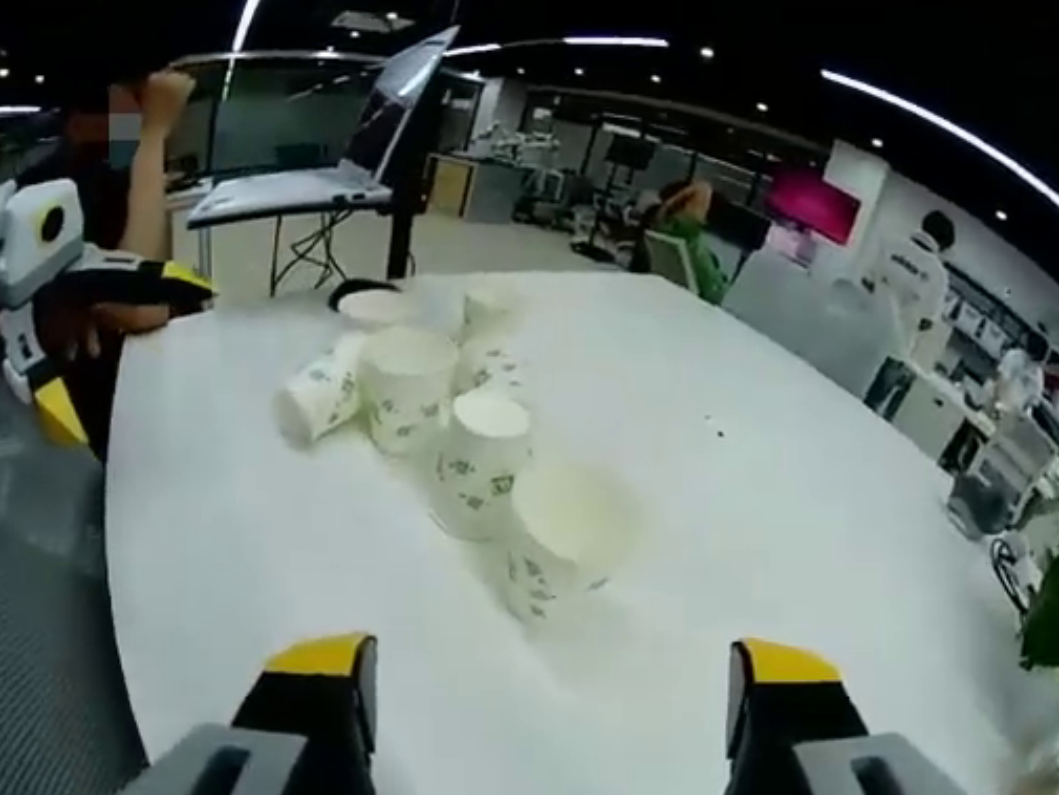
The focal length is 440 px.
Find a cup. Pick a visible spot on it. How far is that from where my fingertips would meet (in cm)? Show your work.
Where the fingertips would meet: at (587, 604), depth ≈ 12.8 cm
Cup: at (405, 361), depth ≈ 30.3 cm
Ahead = object depth - fingertip depth = 30.3 - 12.8 = 17.5 cm
Right of the fingertips ≈ -11.5 cm
Down from the fingertips ≈ -10.1 cm
Total distance = √(ahead² + right² + down²) = √(17.5² + (-11.5)² + (-10.1)²) = 23.2 cm
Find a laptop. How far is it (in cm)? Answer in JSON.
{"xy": [349, 185], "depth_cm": 48.1}
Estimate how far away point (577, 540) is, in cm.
21.4
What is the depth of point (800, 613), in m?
0.307
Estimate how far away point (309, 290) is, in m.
0.557
